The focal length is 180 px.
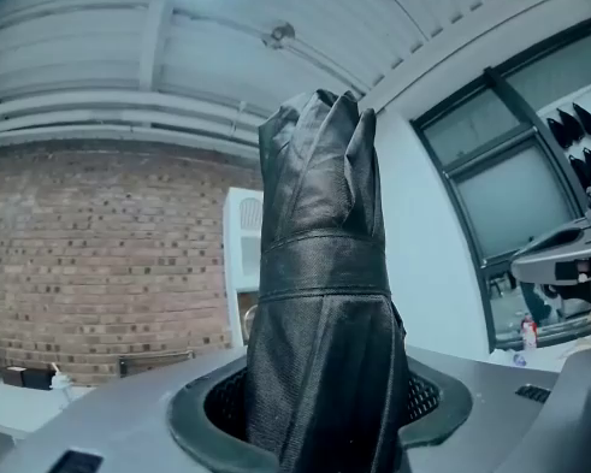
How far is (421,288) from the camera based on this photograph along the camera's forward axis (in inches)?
41.52

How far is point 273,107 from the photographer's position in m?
1.548

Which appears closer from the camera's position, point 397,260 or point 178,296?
point 178,296

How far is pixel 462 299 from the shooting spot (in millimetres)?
828

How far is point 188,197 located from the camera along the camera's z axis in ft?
4.130

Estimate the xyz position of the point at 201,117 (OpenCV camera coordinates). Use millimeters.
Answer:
(-712, -897, 1194)

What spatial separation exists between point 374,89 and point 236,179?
1.490 metres

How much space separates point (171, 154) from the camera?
129.4cm

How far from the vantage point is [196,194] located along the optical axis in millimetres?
1302

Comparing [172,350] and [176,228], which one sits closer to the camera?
[172,350]

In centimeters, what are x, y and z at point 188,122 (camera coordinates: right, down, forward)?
(-80.2, -85.4, 116.8)

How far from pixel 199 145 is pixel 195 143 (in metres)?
0.032

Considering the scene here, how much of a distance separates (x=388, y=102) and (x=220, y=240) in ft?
5.886

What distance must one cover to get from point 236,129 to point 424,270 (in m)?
1.763

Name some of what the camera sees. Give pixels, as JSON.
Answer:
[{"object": "umbrella", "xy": [325, 333]}]

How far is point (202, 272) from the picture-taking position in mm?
1137

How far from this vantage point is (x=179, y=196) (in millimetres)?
1229

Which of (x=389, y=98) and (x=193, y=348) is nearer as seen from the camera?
(x=193, y=348)
